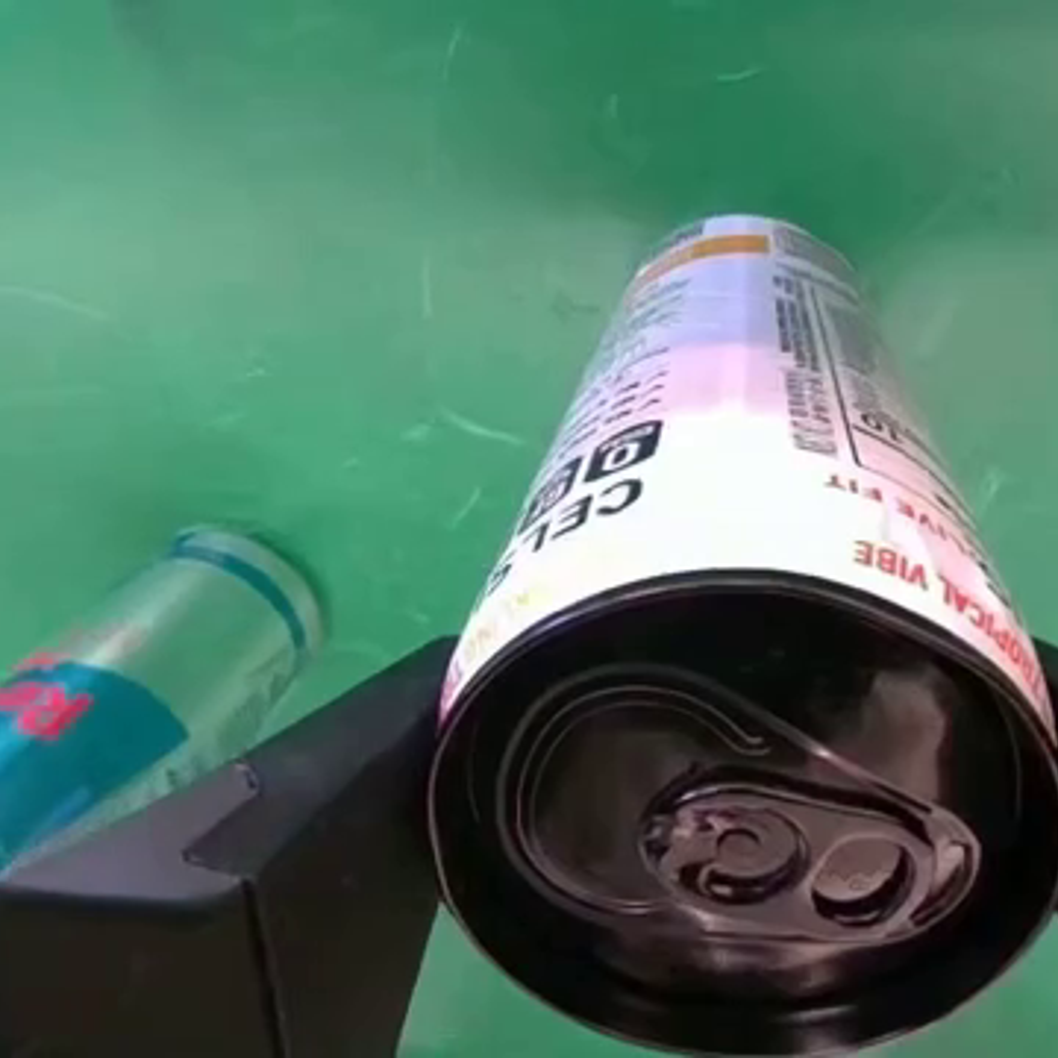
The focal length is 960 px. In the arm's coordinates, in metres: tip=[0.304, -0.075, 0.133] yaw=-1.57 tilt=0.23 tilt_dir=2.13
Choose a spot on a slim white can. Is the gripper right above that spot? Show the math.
Slim white can: at (745, 621)
Going straight down, the gripper lands at: (758, 692)
Gap right in the image: about 0.000 m
Gap up in the image: about 0.025 m
Image right, in the arm's axes = (cos(yaw), sin(yaw)) = (cos(-1.57), sin(-1.57)) = (0.001, -1.000)
Image up, in the arm's axes = (-sin(yaw), cos(yaw)) = (1.000, 0.001)
Move = gap right * image right + gap up * image up = 0.000 * (0.001, -1.000) + 0.025 * (1.000, 0.001) = (0.025, 0.000) m
New position = tip + move = (0.304, -0.075) + (0.025, 0.000) = (0.329, -0.075) m
Length of the move = sqrt(0.025^2 + 0.000^2) = 0.025 m
Lined up (within 0.02 m)? 0.025 >= 0.02, so no
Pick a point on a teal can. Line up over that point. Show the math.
Teal can: at (57, 721)
Going straight down, the gripper lands at: (758, 692)
Gap right in the image: about -0.147 m
Gap up in the image: about -0.059 m
Image right, in the arm's axes = (cos(yaw), sin(yaw)) = (cos(-1.57), sin(-1.57)) = (0.001, -1.000)
Image up, in the arm's axes = (-sin(yaw), cos(yaw)) = (1.000, 0.001)
Move = gap right * image right + gap up * image up = -0.147 * (0.001, -1.000) + (-0.059) * (1.000, 0.001) = (-0.059, 0.147) m
New position = tip + move = (0.304, -0.075) + (-0.059, 0.147) = (0.245, 0.072) m
Length of the move = sqrt((-0.059)^2 + 0.147^2) = 0.158 m
Lined up to begin with (within 0.02 m)? 0.158 >= 0.02, so no
